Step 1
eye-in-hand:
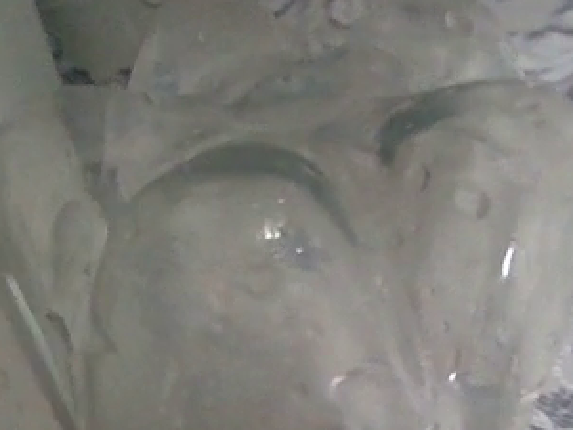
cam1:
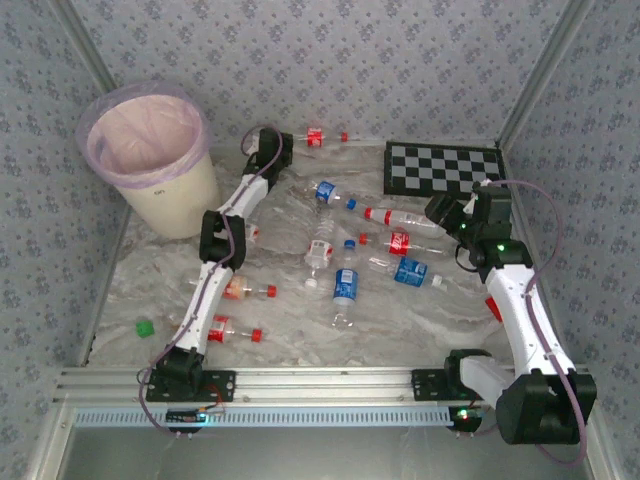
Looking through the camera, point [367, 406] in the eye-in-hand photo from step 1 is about 0.072 m away.
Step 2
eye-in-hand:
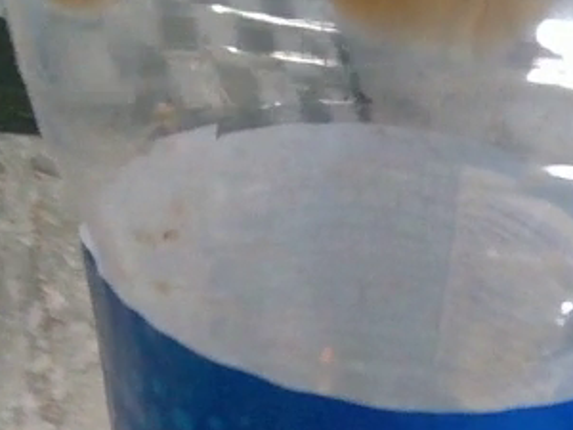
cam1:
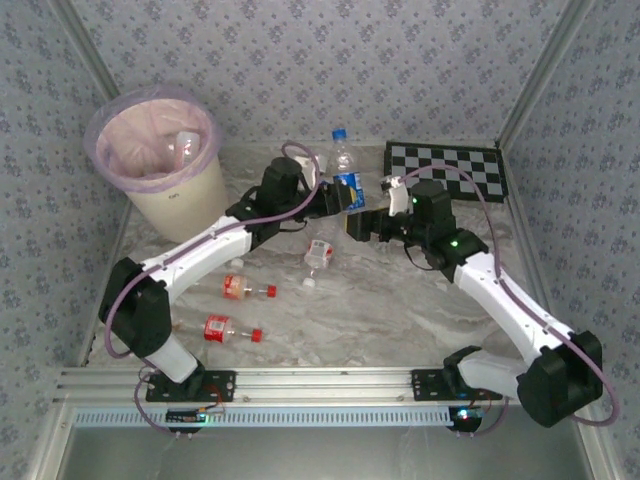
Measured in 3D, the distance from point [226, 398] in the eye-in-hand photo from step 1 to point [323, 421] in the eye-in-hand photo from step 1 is 0.010 m.
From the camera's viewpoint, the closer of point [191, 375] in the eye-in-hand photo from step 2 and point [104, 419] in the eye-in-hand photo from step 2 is point [191, 375] in the eye-in-hand photo from step 2.
